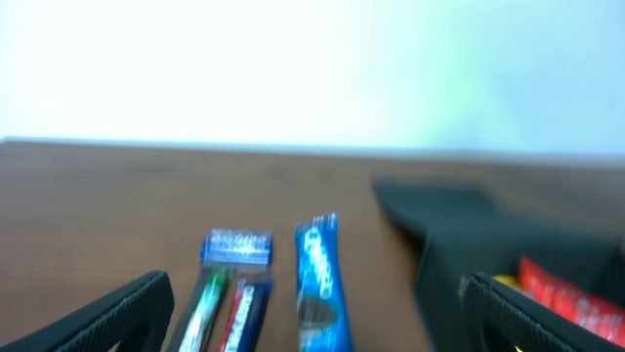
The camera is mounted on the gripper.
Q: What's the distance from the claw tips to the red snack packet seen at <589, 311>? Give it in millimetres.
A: 284 mm
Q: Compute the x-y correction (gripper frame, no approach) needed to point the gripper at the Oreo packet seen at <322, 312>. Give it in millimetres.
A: right: 7 mm / down: 146 mm
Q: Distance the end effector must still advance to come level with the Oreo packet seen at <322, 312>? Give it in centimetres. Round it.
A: 12 cm
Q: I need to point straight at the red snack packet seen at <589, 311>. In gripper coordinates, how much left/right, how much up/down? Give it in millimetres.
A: right: 223 mm / down: 138 mm
